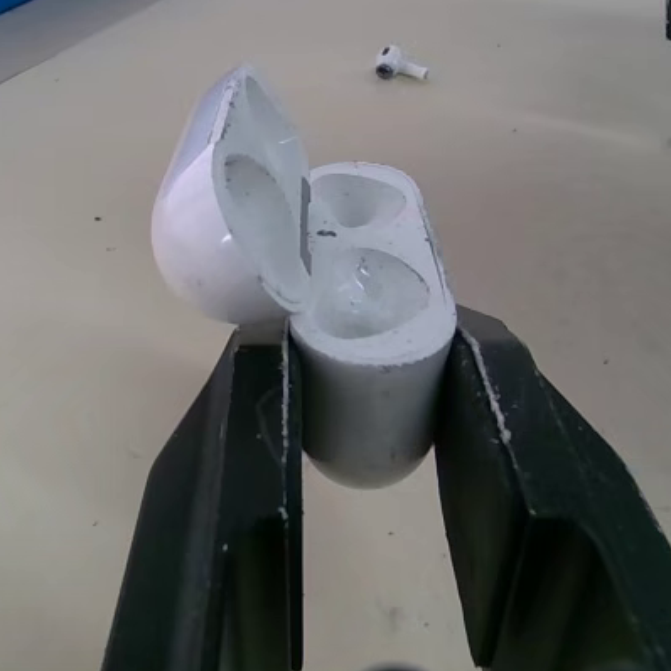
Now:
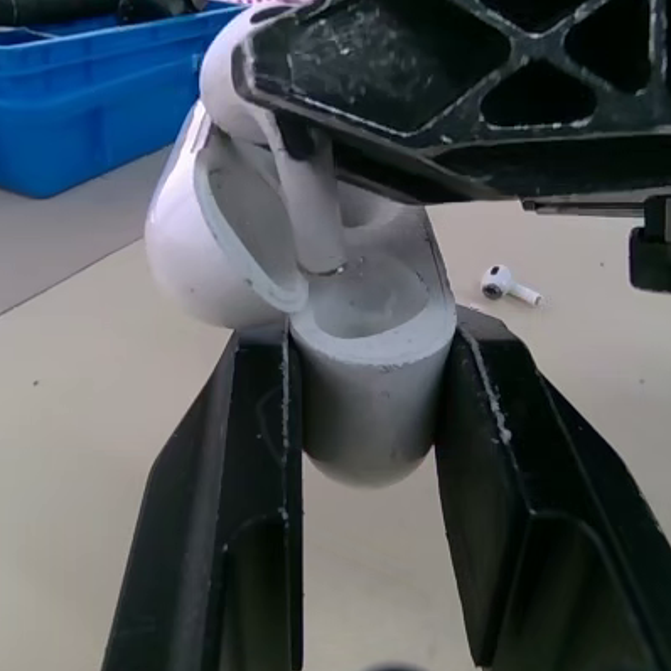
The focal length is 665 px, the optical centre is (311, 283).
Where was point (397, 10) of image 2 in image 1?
out of view
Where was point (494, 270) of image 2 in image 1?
[385, 51]
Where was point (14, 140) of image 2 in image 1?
out of view
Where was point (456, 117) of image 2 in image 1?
moved
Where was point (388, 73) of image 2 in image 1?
moved
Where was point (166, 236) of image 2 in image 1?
on the gripper
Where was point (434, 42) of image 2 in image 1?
moved
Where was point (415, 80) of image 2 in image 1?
moved
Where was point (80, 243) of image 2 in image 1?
out of view
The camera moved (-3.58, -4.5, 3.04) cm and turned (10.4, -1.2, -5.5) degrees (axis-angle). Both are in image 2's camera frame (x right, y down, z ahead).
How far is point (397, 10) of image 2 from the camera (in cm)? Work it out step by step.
In image 1: out of view, so can't triangulate
Depth ≈ 6.0 cm
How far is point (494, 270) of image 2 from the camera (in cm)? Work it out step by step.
In image 1: (385, 51)
Lens distortion: small
Corrected for the turn = (385, 51) rotated by (-10.4, 1.2, 5.5) degrees = (411, 187)
Shift in x = 411 - 494 = -83 px
Pixels from centre = 411 - 311 = 100 px
Depth = (focal length × move right - pixels from centre × move ahead) / shift = (665 × (-3.58) - 100 × 3.04) / (-83) = (-2380.7 - 304) / (-83) = -2684.7 / (-83) = 32.3 cm
